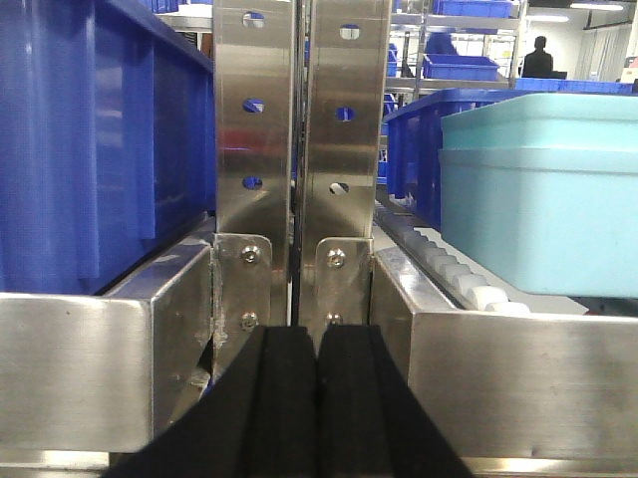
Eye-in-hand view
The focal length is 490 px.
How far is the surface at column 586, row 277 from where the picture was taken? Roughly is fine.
32 cm
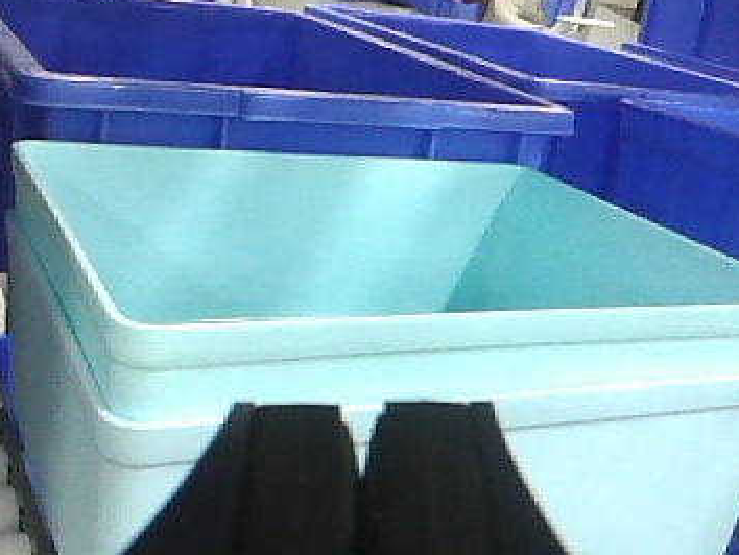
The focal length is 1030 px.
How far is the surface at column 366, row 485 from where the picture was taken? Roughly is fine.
11 cm
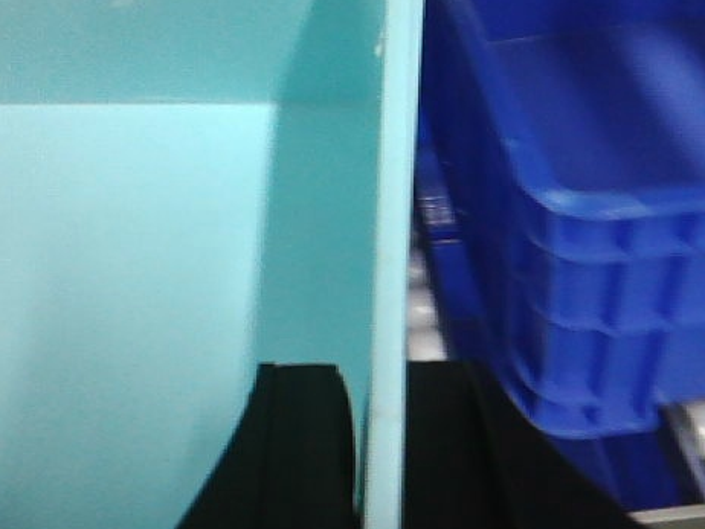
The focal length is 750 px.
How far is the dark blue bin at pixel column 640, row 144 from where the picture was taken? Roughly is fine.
58 cm
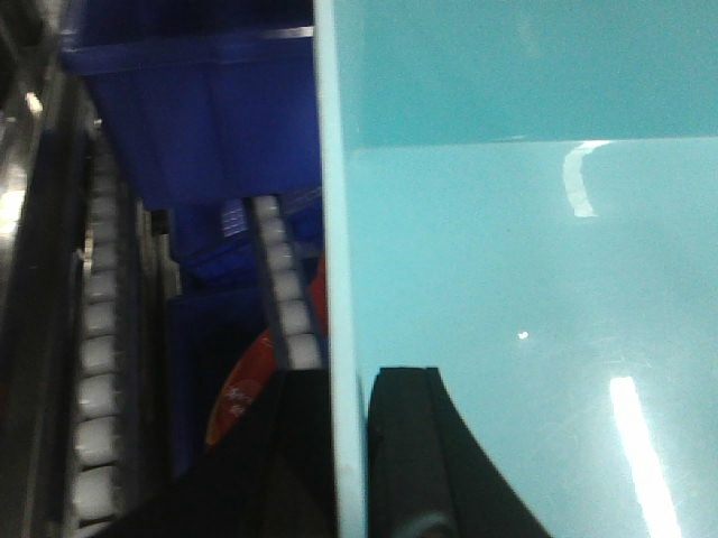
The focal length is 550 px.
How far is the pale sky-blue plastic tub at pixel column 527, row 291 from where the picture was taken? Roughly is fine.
21 cm
